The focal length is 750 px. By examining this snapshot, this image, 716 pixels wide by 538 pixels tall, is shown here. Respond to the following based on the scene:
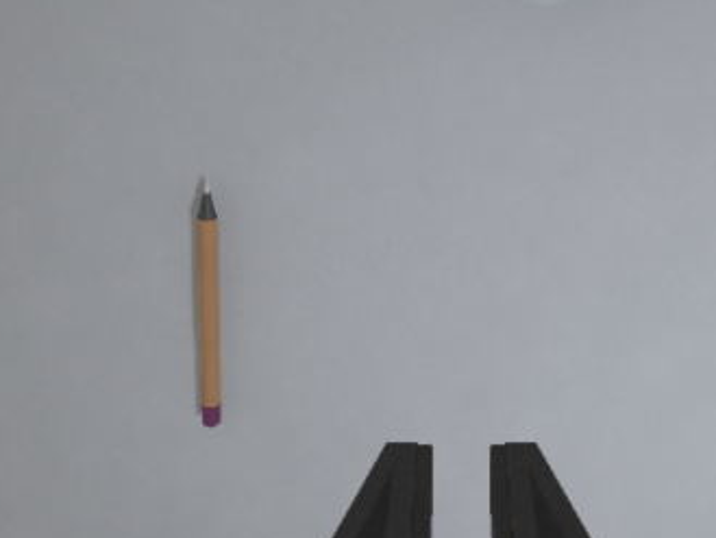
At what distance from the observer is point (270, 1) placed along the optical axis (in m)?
0.33

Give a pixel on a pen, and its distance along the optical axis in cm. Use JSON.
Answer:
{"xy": [210, 310], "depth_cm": 40.3}

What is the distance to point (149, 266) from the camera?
0.41 meters

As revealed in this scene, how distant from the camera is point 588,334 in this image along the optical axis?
1.314 feet

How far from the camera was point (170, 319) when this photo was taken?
0.42 m

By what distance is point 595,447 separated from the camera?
0.44m

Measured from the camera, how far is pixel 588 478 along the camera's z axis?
17.75 inches
